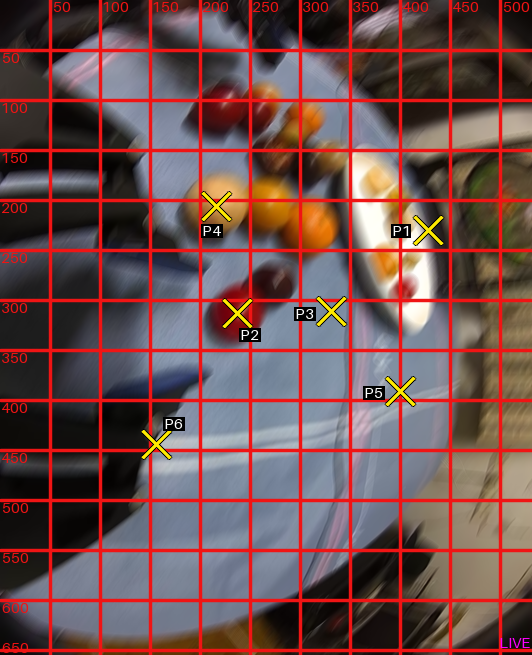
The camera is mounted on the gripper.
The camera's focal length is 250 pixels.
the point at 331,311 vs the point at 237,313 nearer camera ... the point at 237,313
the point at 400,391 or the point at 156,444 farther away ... the point at 400,391
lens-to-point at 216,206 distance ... 12.2 cm
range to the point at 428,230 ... 49.8 cm
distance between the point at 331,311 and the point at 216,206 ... 13.9 cm
